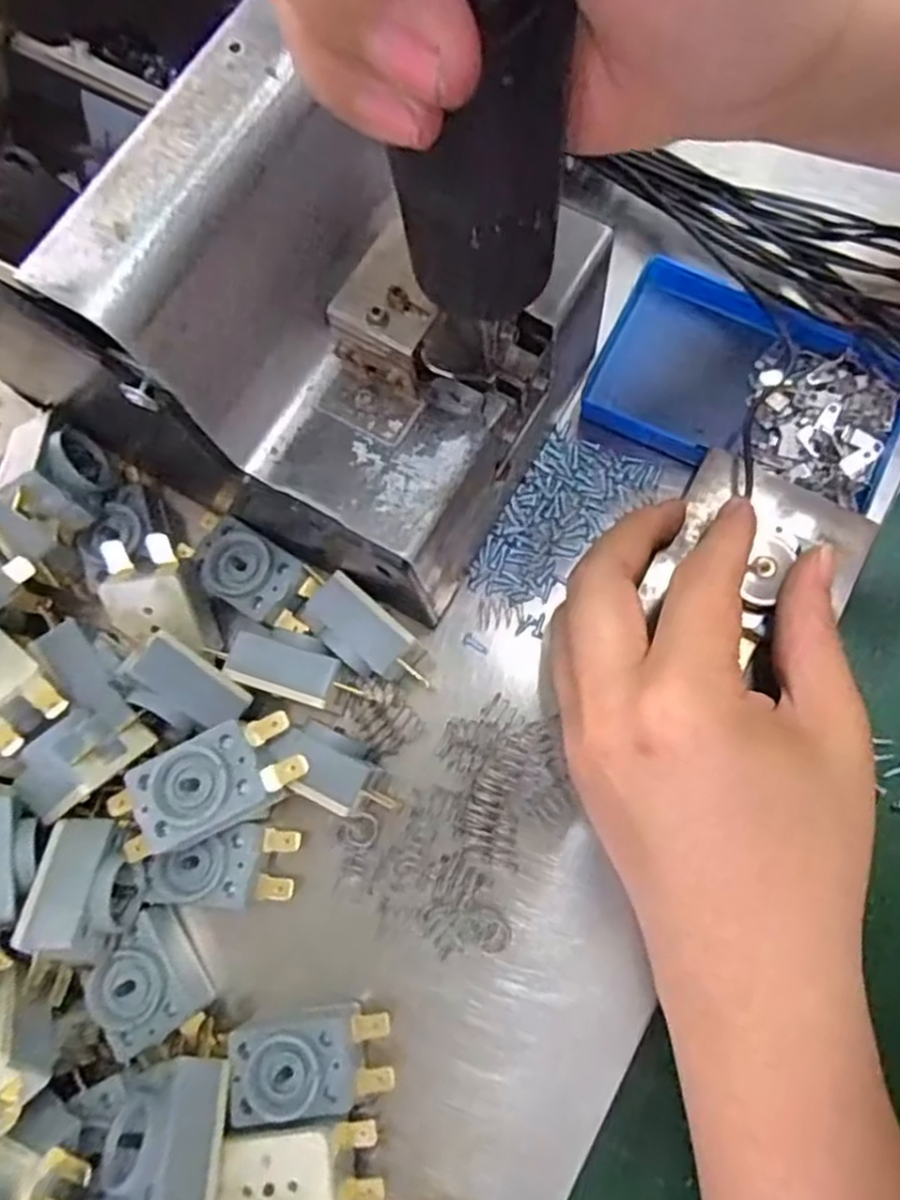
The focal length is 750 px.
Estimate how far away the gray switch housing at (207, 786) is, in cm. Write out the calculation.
Edge pixels: (106, 804), (288, 729)
True size ≈ 5.9 cm
Size in the image = √((288 - 106)² + (804 - 729)²) = 197 px
Distance from the camera = focal length · true size / size in the image = 750 · 5.9 / 197 = 22.5 cm
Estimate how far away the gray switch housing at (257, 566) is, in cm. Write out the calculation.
Edge pixels: (201, 543), (299, 607)
True size ≈ 4.2 cm
Size in the image = √((299 - 201)² + (607 - 543)²) = 117 px
Distance from the camera = focal length · true size / size in the image = 750 · 4.2 / 117 = 26.9 cm
